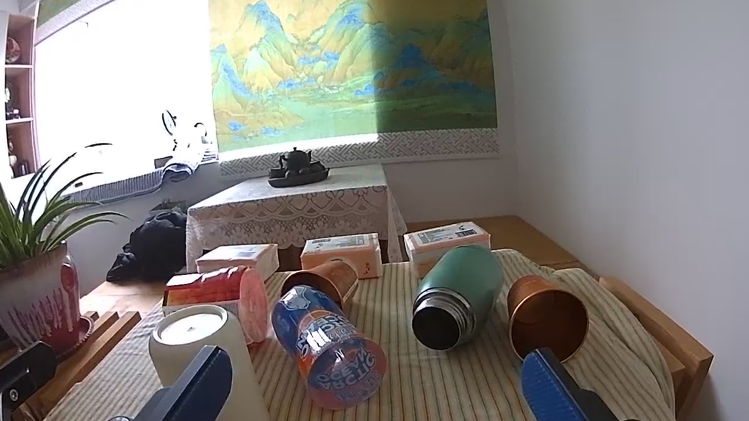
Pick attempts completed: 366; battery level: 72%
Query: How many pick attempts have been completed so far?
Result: So far, 366 pick attempts have been completed.
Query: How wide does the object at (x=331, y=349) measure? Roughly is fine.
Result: 6 cm
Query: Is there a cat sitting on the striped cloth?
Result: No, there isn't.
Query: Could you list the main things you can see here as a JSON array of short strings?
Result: ["potted plant", "landscape picture", "dark teapot", "lace tablecloth", "striped cloth", "green flask", "copper-coloured cups", "blue patterned container", "red patterned container", "pale cylinder", "boxes", "shelves"]
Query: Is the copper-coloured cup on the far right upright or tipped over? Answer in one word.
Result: Tipped
